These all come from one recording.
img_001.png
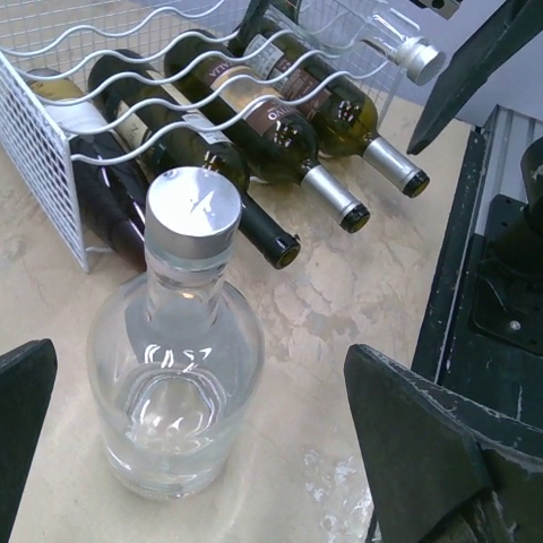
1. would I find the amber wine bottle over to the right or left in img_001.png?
Left.
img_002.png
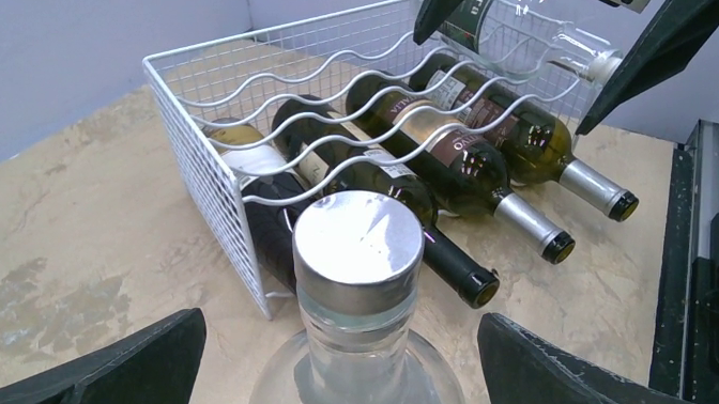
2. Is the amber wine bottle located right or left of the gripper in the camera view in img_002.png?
Right.
